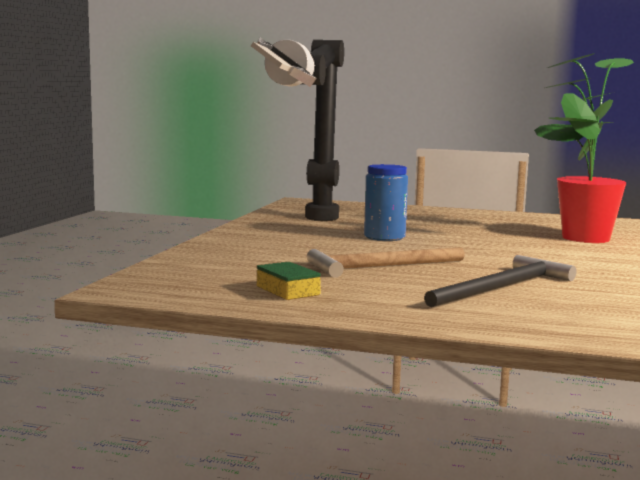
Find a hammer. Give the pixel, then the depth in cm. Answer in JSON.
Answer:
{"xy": [381, 259], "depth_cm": 147.7}

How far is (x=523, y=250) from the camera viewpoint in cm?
165.7

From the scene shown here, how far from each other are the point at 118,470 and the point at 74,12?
4.68 metres

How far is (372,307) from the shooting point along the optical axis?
1.23 meters

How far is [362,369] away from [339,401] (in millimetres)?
341

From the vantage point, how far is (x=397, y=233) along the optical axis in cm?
171.4

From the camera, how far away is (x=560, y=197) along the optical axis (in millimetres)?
1770

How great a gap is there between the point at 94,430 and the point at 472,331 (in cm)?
184.0

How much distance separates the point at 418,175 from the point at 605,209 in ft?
5.00

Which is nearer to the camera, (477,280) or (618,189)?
(477,280)

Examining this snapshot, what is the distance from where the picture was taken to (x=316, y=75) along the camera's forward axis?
168.1 centimetres

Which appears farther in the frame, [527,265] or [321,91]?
[321,91]

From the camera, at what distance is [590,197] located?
1.71m

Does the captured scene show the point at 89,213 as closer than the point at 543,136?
No

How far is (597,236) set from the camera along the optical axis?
5.709ft

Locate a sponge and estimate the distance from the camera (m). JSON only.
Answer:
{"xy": [288, 280], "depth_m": 1.251}

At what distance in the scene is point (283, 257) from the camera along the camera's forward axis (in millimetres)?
1547

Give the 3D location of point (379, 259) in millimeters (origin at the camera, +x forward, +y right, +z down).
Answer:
(1476, 105, 35)

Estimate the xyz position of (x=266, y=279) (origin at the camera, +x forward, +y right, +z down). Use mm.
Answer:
(1301, -84, 62)
